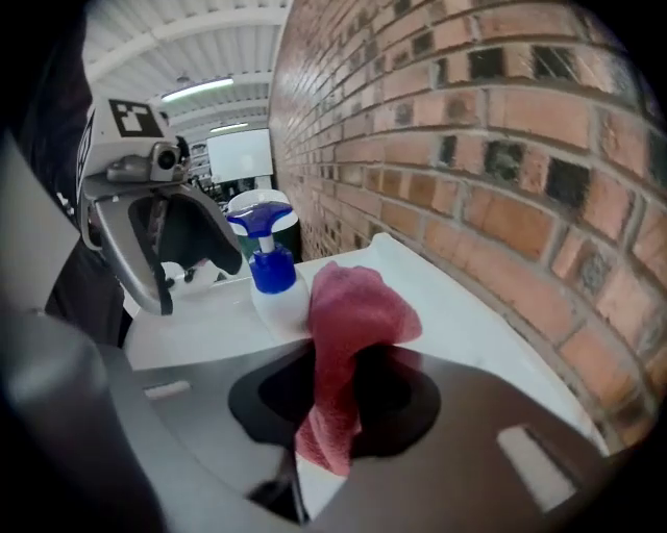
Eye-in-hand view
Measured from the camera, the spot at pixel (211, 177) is 2.51 m away.
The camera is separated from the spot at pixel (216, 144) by 2.19 m.
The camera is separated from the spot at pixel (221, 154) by 2.33 m.
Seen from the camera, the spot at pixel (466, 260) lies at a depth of 0.18 m.
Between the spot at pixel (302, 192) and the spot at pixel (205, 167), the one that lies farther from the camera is the spot at pixel (205, 167).
